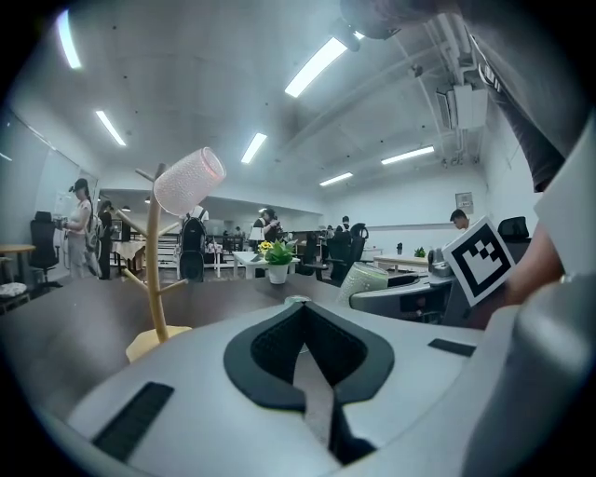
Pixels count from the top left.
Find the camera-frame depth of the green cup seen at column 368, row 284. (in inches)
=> Around 6.8 in
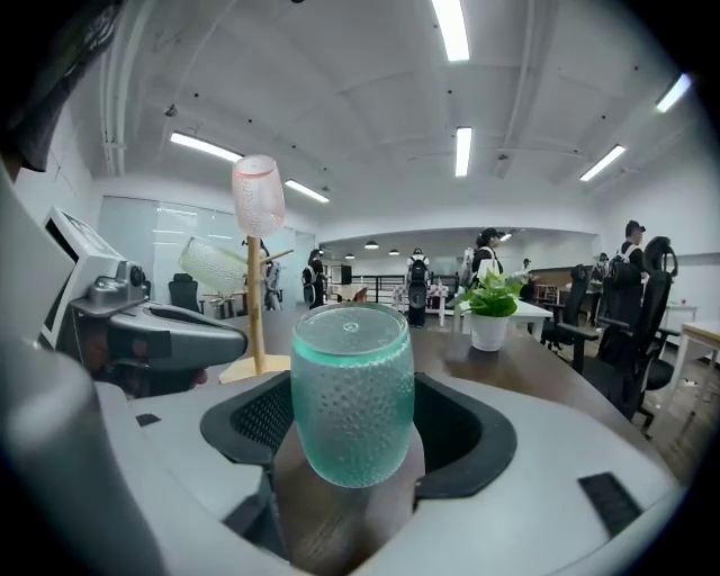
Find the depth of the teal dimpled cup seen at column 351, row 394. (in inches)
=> Around 2.6 in
